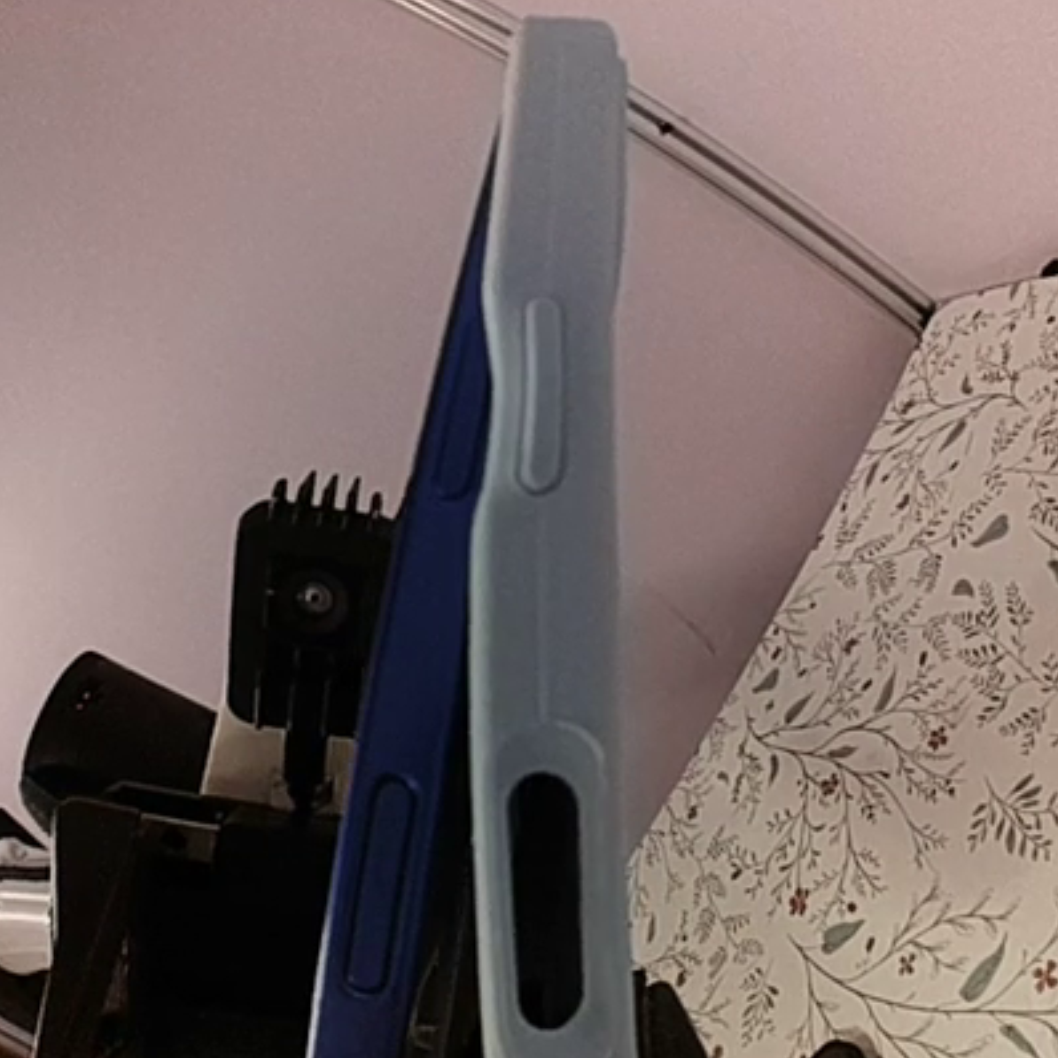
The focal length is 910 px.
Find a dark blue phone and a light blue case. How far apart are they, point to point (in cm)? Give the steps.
Dark blue phone: at (397, 934), depth: about 8.5 cm
Light blue case: at (546, 535), depth: about 6.7 cm
Difference across the image: about 4.2 cm
Depth difference = 8.5 - 6.7 = 1.8 cm
Total distance = sqrt(difference across the image^2 + depth difference^2) = sqrt(4.2^2 + 1.8^2) = 4.6 cm
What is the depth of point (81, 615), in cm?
67.3
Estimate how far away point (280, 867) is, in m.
0.188
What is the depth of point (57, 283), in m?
0.641
